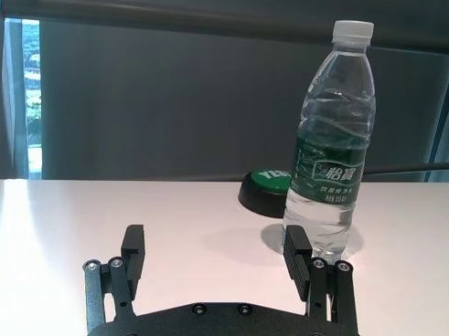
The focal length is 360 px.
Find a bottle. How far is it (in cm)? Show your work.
Pixel: (336, 124)
Endpoints: (298, 131), (366, 146)
Size in pixels = √((366 − 298)² + (146 − 131)²) = 70 px
Physical size ≈ 5.8 cm
Depth = focal length × physical size ÷ size in pixels = 360 × 5.8 ÷ 70 = 29.8 cm
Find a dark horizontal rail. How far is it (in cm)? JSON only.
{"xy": [17, 4], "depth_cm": 57.2}
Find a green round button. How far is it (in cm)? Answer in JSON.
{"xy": [271, 180], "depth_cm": 44.7}
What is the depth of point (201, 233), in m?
0.38
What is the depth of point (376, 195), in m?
0.51
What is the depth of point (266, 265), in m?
0.34
